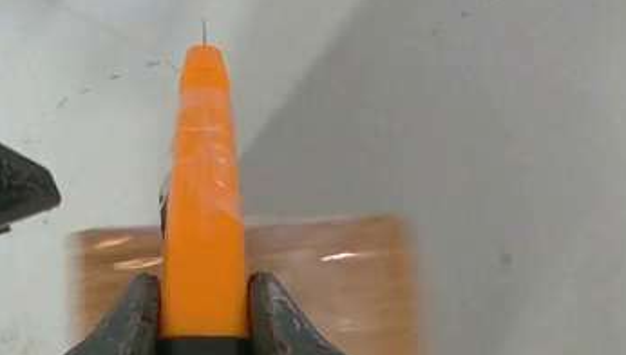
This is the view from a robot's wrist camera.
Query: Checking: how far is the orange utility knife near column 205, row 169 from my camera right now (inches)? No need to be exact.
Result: Close to 6 inches.
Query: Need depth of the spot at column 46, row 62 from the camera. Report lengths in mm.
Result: Roughly 359 millimetres from the viewpoint.
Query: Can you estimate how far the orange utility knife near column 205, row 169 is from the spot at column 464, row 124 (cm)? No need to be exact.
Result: They're about 22 centimetres apart.
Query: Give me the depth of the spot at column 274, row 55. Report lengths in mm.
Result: Approximately 362 millimetres.
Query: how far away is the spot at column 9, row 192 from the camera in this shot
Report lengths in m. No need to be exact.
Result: It's about 0.23 metres away.
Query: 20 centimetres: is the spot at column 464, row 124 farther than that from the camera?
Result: Yes.
